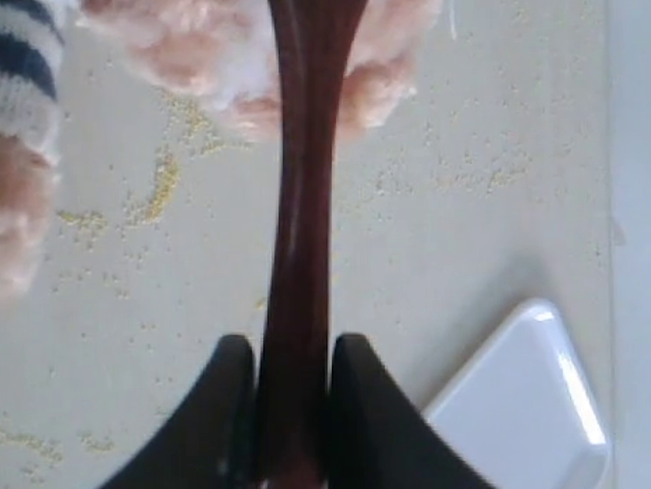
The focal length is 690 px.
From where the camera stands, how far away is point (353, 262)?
0.390 metres

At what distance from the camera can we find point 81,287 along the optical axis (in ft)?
0.986

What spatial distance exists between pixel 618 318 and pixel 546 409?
9.6cm

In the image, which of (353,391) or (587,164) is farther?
(587,164)

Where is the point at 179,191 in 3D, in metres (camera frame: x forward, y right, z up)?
(0.318, -0.068, 0.025)

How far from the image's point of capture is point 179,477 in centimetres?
7.6

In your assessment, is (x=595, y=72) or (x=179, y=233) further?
(x=595, y=72)

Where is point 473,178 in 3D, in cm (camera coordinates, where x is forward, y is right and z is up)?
(43.4, 9.2, 4.1)

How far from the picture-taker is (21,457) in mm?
301

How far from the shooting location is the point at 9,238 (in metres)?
0.125

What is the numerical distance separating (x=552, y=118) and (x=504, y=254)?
0.097m

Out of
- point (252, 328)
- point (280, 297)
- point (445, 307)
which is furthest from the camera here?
point (445, 307)

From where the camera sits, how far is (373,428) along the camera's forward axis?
3.46 inches

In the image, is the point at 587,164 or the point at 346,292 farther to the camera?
the point at 587,164

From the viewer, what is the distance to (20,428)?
298 millimetres

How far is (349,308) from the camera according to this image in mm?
394

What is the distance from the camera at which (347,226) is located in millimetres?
382

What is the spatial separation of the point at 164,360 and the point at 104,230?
0.072m

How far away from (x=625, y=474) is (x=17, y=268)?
59.4cm

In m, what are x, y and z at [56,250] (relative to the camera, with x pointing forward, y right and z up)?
(0.291, -0.114, -0.002)

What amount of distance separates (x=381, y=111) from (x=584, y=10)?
1.097 feet

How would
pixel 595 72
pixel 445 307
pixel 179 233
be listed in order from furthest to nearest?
1. pixel 595 72
2. pixel 445 307
3. pixel 179 233

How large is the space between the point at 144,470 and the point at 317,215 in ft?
0.150
